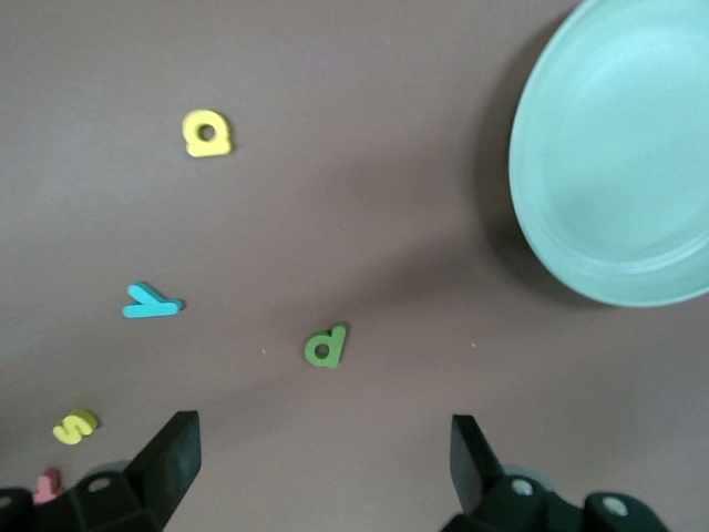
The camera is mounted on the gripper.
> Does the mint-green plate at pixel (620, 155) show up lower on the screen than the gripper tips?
no
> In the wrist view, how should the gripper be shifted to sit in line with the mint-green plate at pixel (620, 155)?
right by 17.9 cm; up by 11.8 cm
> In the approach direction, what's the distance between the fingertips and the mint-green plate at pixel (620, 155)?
around 11.8 cm
